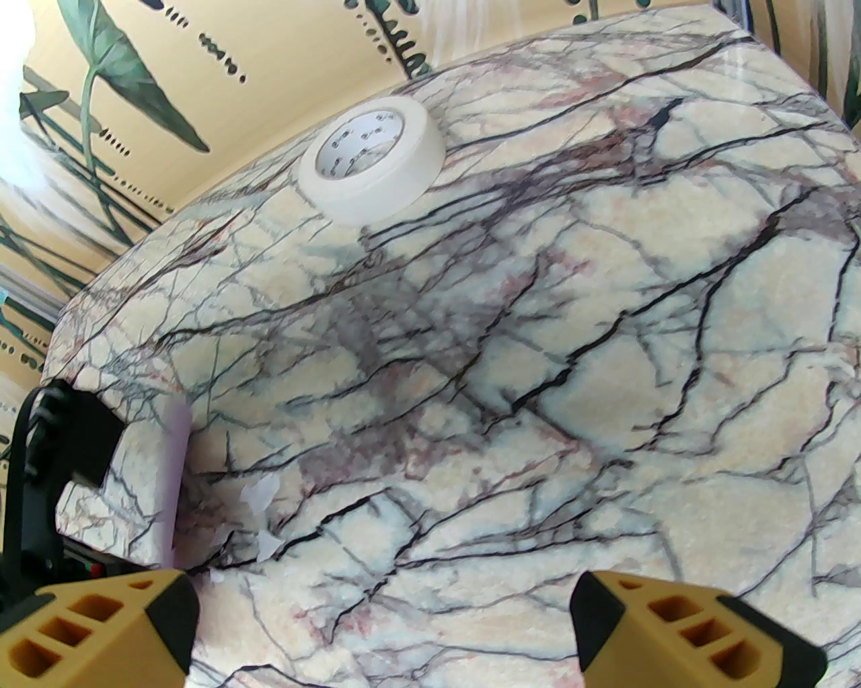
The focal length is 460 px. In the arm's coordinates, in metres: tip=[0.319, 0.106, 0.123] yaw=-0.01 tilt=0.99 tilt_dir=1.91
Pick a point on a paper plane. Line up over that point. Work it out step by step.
Paper plane: pixel (173, 471)
Spot straight below the gripper: (520, 550)
Offset right in the image ≈ -0.273 m
Offset up in the image ≈ 0.054 m
Image right, in the arm's axes = (cos(yaw), sin(yaw)) = (cos(-0.01), sin(-0.01)) = (1.000, -0.010)
Image up, in the arm's axes = (-sin(yaw), cos(yaw)) = (0.010, 1.000)
Move = offset right × image right + offset up × image up = -0.273 × (1.000, -0.010) + 0.054 × (0.010, 1.000) = (-0.272, 0.057) m
Goal = tip + move = (0.319, 0.106) + (-0.272, 0.057) = (0.047, 0.163) m
Length of the move = √((-0.272)² + 0.057²) = 0.278 m
Lined up before moving (within 0.02 m)? 0.278 ≥ 0.02, so no
